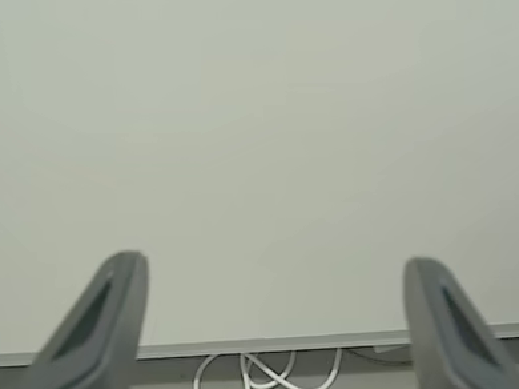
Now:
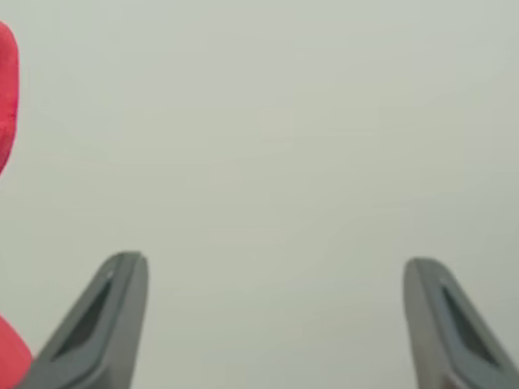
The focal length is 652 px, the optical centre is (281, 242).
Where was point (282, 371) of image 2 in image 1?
[328, 304]
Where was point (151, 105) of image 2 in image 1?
[178, 38]
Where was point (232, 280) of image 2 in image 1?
[272, 215]
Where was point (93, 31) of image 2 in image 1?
out of view
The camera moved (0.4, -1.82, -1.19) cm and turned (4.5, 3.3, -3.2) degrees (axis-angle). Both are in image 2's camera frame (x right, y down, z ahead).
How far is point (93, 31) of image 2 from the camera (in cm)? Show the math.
Match in image 1: out of view, so can't triangulate
Depth by eye ≈ 65.0 cm
